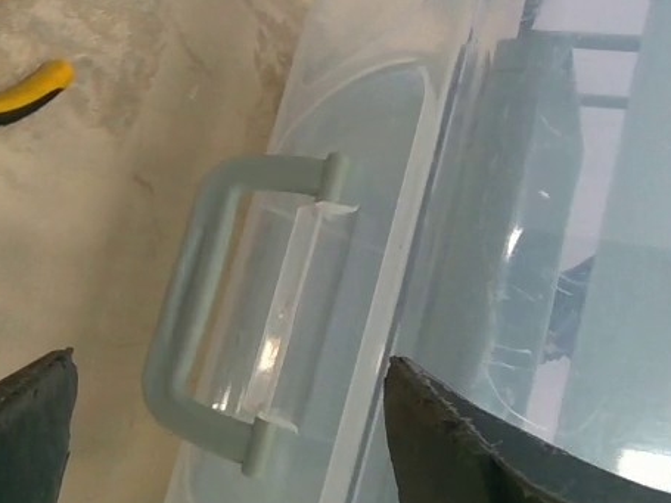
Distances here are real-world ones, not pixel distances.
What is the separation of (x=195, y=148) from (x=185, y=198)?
3.0cm

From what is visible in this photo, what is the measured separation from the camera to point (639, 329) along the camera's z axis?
195mm

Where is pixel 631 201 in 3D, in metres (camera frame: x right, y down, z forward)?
(0.090, -0.015, 0.205)

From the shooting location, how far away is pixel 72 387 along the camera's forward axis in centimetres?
13.6

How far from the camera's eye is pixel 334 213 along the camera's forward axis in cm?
22.9

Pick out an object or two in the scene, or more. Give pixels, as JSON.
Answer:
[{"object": "lid handle", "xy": [198, 316]}]

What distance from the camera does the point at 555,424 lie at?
0.194 m

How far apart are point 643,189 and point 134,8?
0.778 ft

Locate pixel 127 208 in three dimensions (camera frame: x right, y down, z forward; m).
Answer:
(-0.108, -0.022, 0.320)

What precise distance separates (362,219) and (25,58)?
157 millimetres

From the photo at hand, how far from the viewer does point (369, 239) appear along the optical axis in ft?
0.714

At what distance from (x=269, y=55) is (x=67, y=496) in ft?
0.958

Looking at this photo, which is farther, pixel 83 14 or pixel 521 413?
pixel 83 14

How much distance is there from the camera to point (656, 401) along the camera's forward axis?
0.621 ft

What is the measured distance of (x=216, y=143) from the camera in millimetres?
380

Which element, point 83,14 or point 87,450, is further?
point 87,450

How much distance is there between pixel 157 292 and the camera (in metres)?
0.352
